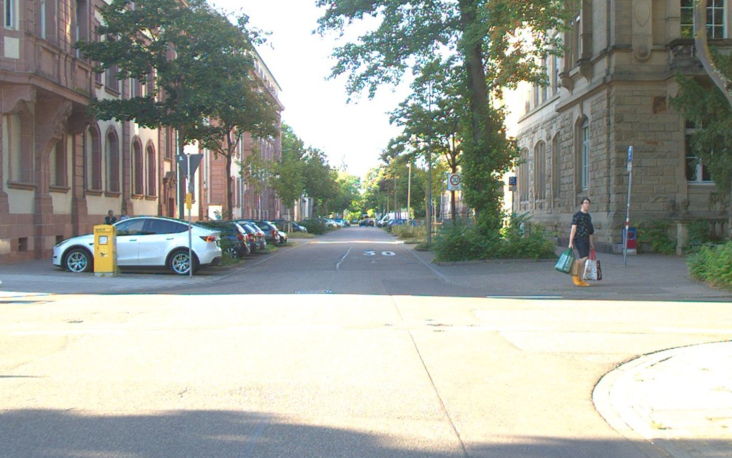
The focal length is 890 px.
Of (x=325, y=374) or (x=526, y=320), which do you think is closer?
(x=325, y=374)

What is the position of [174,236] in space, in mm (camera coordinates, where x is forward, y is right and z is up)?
(25646, -5442, -219)

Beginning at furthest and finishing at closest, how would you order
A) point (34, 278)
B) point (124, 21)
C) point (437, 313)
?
point (124, 21) → point (34, 278) → point (437, 313)

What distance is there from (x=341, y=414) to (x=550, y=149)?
39.3m

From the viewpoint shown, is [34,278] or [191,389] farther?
[34,278]

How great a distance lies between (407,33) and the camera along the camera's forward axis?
30266 mm

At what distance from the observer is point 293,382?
835 cm

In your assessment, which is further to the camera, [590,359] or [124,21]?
[124,21]

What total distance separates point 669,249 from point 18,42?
22.1 m

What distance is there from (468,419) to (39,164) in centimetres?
2698

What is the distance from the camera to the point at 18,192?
29.3 m

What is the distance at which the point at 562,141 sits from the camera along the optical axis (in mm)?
39063

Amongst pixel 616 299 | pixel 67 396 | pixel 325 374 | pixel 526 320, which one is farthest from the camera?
pixel 616 299

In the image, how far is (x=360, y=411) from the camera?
710 centimetres

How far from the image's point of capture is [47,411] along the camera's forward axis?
7404mm

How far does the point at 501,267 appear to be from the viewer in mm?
26813

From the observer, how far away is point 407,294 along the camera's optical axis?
17.7 m

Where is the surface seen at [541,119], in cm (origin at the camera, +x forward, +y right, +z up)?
(4720, 942, 558)

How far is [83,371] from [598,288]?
13.0m

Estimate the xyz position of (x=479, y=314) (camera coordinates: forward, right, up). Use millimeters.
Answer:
(14142, 1820, -1304)

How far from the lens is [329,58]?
3029cm

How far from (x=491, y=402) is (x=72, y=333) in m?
7.29

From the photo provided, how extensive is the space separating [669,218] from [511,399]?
24.9 meters
